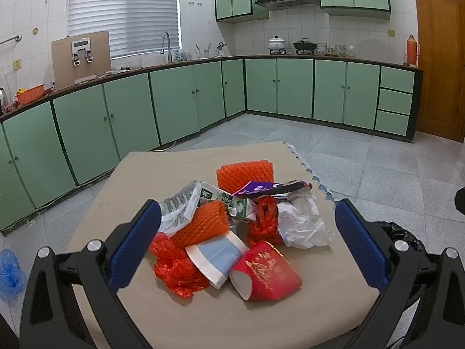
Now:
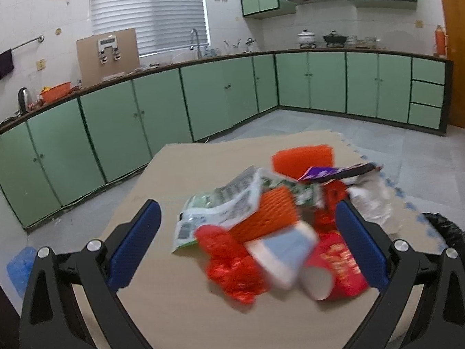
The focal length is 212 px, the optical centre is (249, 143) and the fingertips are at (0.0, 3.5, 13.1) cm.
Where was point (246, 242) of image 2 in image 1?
[186, 247]
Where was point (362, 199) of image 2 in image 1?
[290, 214]
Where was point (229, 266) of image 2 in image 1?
[171, 266]
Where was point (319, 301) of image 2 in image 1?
[245, 300]
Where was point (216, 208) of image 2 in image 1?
[166, 216]
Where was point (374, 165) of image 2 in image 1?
[303, 184]
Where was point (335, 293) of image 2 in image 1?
[257, 295]
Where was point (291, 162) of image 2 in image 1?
[232, 177]
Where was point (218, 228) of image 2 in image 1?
[163, 234]
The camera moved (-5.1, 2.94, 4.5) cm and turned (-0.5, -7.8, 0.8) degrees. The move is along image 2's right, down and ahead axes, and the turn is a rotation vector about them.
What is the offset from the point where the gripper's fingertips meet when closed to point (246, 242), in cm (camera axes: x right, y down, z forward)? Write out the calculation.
Same point in image 1: (186, 247)
Lens distortion: too large to triangulate
Estimated depth ~ 25.9 cm
Right of the camera ~ -0.4 cm
Down from the camera ~ 13.1 cm
Offset = (right, down, depth) - fingertips = (-0.4, 13.1, 25.9) - (0.0, 3.5, 13.1) = (-0.4, 9.6, 12.8) cm
Between the fingers? no
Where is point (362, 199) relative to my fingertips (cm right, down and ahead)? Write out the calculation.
Same point in image 1: (290, 214)
Lens distortion: too large to triangulate
Estimated depth ~ 25.8 cm
Right of the camera ~ 15.8 cm
Down from the camera ~ 7.8 cm
Offset = (right, down, depth) - fingertips = (15.8, 7.8, 25.8) - (0.0, 3.5, 13.1) = (15.8, 4.3, 12.7) cm
Between the fingers? no
